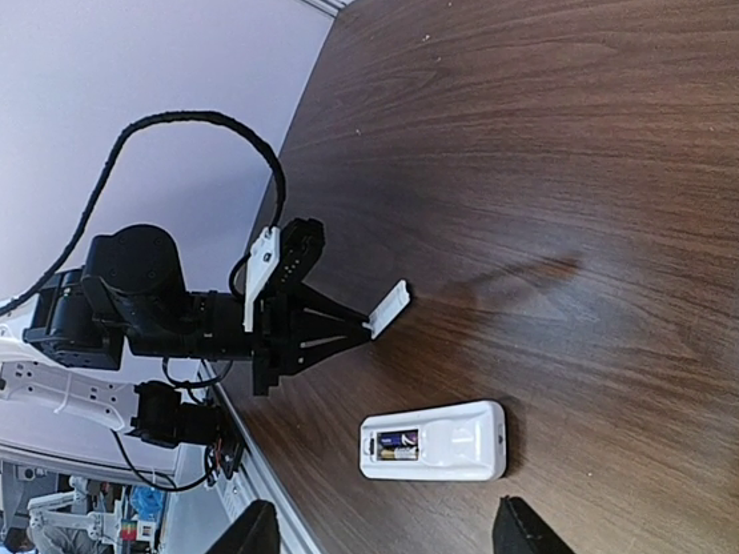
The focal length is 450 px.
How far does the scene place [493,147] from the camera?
330mm

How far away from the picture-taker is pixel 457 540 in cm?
25.7

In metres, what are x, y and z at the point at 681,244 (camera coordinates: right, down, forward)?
(0.160, -0.017, 0.194)

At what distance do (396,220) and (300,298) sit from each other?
4.55 inches

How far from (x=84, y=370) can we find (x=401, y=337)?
57.7 cm

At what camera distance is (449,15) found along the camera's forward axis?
43.4 cm

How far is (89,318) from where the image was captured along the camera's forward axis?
1.016ft

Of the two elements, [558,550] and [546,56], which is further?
[546,56]

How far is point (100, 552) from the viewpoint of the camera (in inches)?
102.54

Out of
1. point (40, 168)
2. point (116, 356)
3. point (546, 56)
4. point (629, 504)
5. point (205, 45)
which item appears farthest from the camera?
point (205, 45)

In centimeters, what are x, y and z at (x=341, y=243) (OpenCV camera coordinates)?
(-3.0, -3.6, 48.5)

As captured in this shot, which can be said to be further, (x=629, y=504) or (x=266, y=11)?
(x=266, y=11)

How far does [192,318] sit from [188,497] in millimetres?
574

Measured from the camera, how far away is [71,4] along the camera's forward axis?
0.567 metres

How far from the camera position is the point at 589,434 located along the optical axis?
21.1 centimetres

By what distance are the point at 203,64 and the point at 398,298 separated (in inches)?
24.13

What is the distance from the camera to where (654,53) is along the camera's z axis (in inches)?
8.82

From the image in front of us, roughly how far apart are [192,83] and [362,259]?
521mm

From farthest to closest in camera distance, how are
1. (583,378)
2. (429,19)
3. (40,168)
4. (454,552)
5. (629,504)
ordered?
1. (40,168)
2. (429,19)
3. (454,552)
4. (583,378)
5. (629,504)

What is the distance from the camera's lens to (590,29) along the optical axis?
27.1cm

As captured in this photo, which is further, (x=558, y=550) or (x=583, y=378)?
(x=583, y=378)

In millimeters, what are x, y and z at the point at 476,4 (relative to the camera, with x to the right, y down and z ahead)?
(108, -280, 399)

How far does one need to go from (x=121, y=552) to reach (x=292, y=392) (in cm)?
125.3
